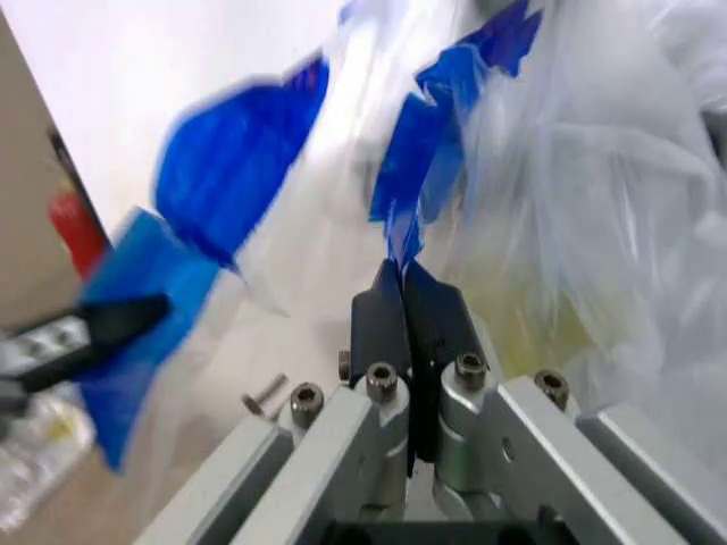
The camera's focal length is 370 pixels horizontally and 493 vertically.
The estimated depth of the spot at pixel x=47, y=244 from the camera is 159.5 cm.
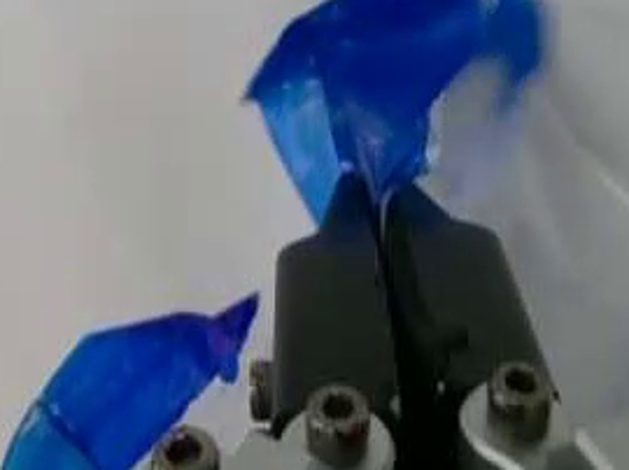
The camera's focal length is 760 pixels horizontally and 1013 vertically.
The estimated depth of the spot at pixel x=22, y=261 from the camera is 66.1 cm.
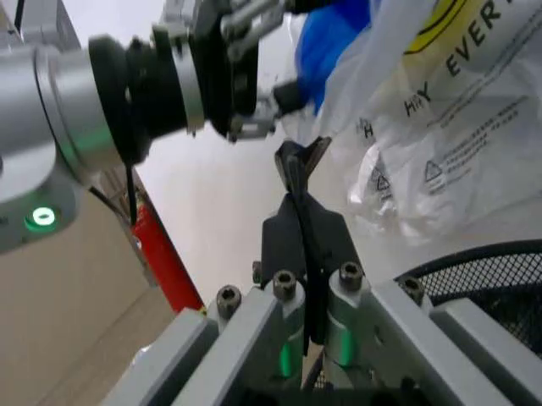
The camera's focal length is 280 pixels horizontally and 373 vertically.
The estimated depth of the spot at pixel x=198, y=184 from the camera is 70.1 cm.
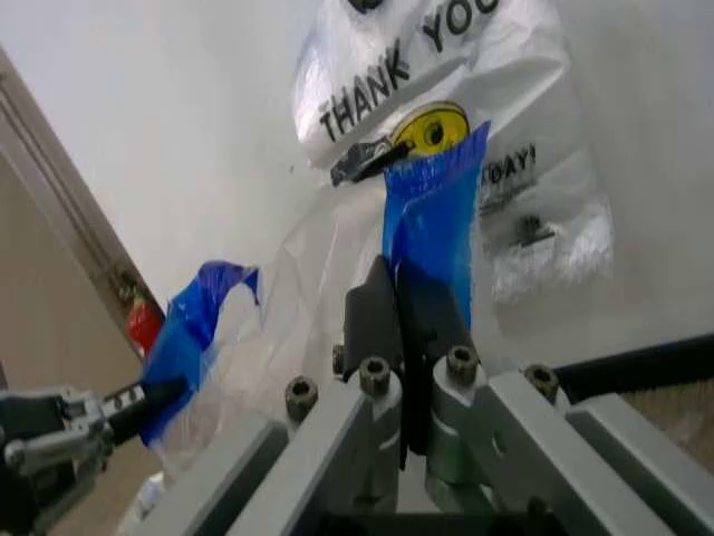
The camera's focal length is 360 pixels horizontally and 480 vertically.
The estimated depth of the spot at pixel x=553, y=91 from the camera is 36.6 cm.
